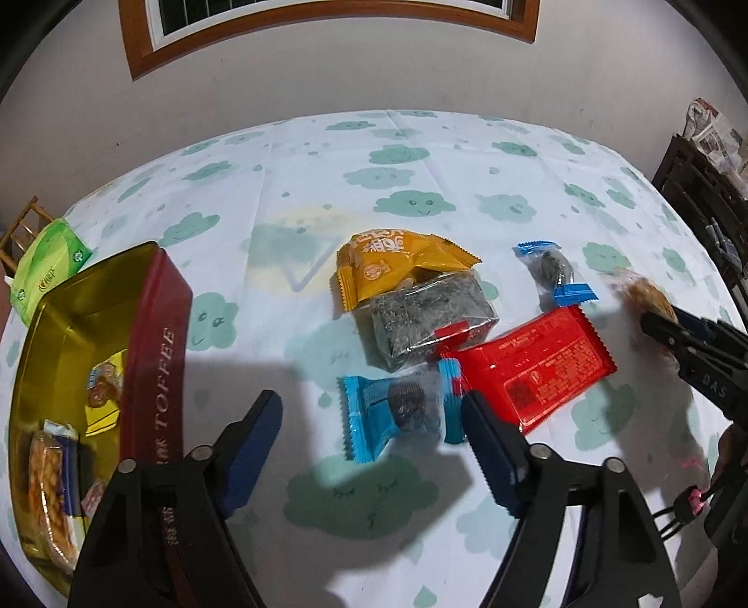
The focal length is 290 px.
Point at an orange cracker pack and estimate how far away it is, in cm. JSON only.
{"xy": [383, 260], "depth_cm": 15.4}
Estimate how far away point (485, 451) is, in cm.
8.3
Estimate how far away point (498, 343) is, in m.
0.145
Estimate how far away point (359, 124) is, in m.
0.339
